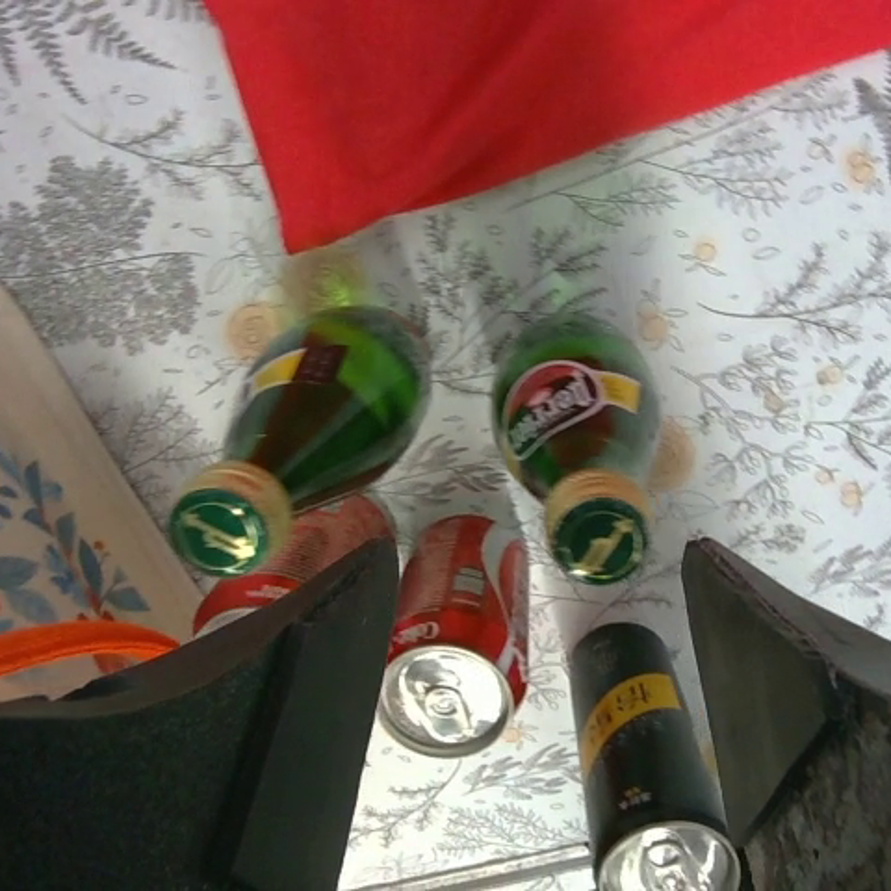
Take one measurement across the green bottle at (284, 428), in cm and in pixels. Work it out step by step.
True span ≈ 4.8 cm
Edge pixels: (244, 388), (349, 493)
Apparent span = sqrt((349 - 244)^2 + (493 - 388)^2) = 148 px
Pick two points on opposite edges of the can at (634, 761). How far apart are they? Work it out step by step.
True span ≈ 5.1 cm
Edge pixels: (582, 769), (699, 753)
Apparent span = sqrt((699 - 582)^2 + (769 - 753)^2) = 118 px
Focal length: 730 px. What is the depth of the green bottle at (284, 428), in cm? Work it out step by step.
Depth = focal length * true span / apparent span = 730 * 4.8 / 148 = 23.7 cm
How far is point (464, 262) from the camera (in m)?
0.34
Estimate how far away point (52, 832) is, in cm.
5.2
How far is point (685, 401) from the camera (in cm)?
36.6
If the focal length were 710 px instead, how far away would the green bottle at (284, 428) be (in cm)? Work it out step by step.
Depth = focal length * true span / apparent span = 710 * 4.8 / 148 = 23.0 cm
